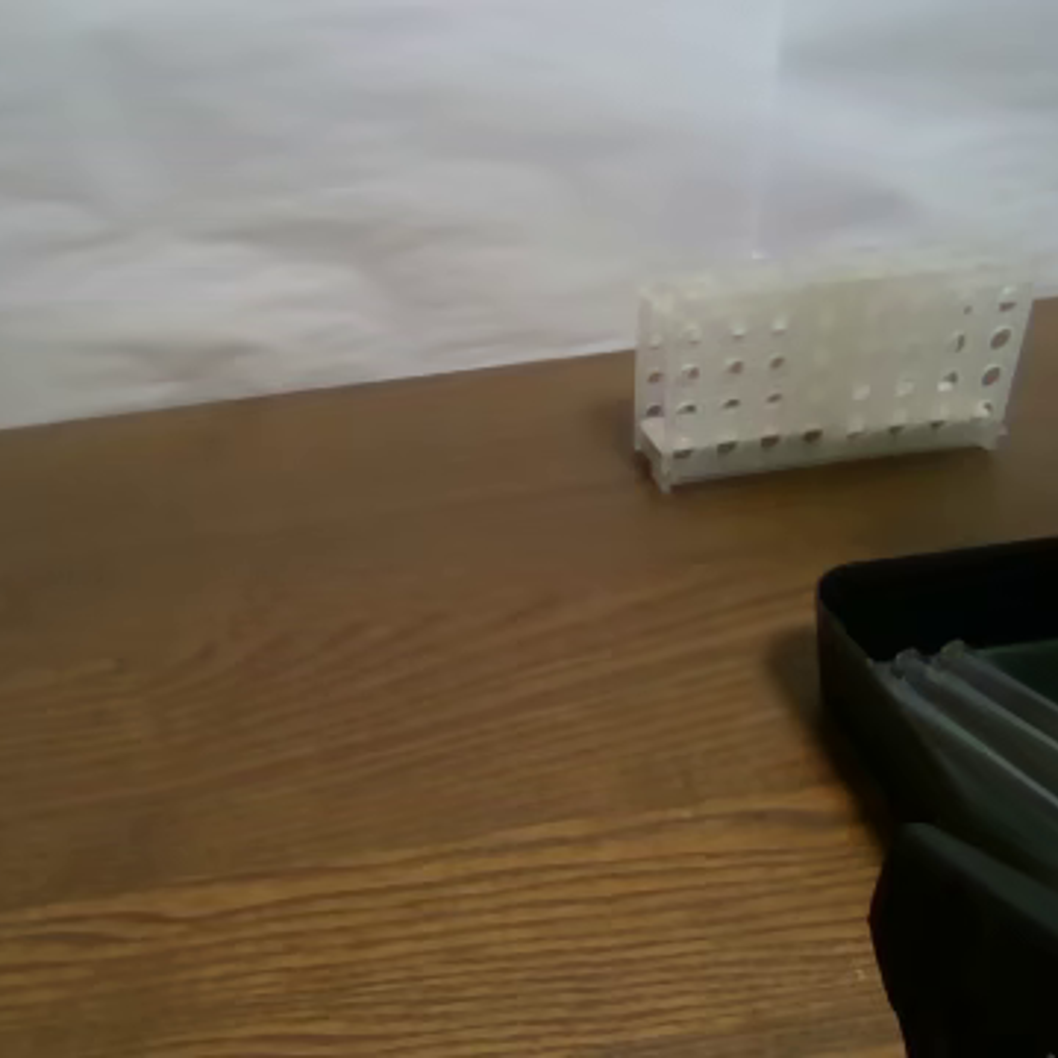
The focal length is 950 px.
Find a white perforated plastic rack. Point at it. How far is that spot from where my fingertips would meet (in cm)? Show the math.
Where the fingertips would meet: pixel (406, 882), depth ~ 9.7 cm
White perforated plastic rack: pixel (818, 362), depth ~ 45.1 cm
Ahead = object depth - fingertip depth = 45.1 - 9.7 = 35.4 cm
Right of the fingertips ~ 19.6 cm
Down from the fingertips ~ -11.6 cm
Total distance = sqrt(ahead**2 + right**2 + down**2) = sqrt(35.4**2 + 19.6**2 + (-11.6)**2) = 42.1 cm
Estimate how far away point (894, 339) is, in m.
0.45
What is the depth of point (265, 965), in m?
0.27
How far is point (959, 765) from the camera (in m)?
0.30
